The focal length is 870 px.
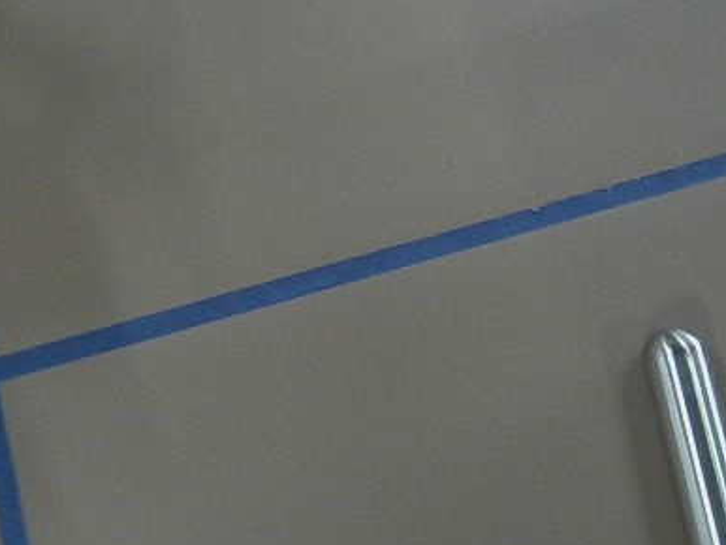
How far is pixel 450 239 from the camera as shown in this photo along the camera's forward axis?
367 mm

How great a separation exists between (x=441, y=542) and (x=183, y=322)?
13.4 cm

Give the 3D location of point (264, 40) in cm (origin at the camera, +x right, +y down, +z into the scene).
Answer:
(-4.3, -10.0, 37.2)

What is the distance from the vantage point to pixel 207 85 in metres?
0.368

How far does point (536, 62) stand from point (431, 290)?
0.111 meters

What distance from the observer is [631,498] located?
35.8 cm

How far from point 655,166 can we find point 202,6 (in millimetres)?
208

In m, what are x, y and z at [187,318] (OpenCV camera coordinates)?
(-0.071, 0.019, 0.355)

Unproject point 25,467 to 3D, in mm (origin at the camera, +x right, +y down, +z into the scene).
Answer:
(-131, 75, 344)

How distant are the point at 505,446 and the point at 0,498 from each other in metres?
0.198

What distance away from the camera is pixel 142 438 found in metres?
0.348

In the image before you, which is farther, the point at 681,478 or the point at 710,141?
the point at 710,141

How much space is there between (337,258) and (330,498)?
0.095 metres

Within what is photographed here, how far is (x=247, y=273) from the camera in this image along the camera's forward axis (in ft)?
1.179

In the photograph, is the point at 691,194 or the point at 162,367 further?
the point at 691,194

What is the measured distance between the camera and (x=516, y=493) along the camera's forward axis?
0.355 m

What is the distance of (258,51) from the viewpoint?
37.1cm

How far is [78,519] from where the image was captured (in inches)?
13.50

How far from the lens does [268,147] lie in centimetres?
36.6

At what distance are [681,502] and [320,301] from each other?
0.540ft
